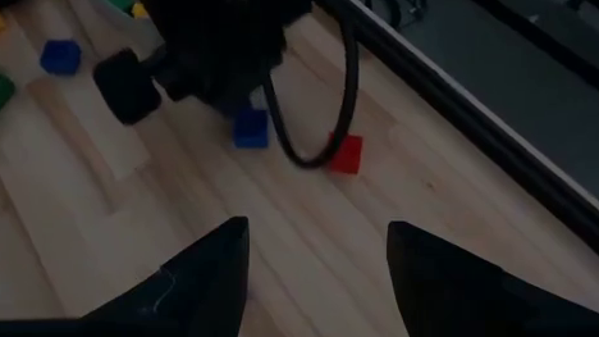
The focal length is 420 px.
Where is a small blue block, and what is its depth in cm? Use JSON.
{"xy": [63, 50], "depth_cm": 45.2}
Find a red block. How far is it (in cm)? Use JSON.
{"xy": [344, 163], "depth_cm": 38.2}
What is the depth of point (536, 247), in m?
0.353
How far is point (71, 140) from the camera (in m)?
0.428
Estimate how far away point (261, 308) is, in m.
0.347
